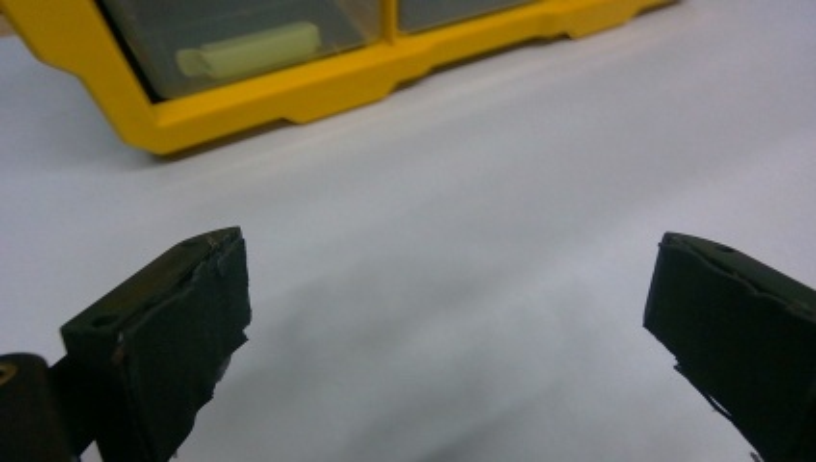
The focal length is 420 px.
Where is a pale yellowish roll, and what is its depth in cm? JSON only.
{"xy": [249, 51], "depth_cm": 18.8}
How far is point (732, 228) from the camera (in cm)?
17.8
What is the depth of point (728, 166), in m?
0.202
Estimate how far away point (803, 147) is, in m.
0.211
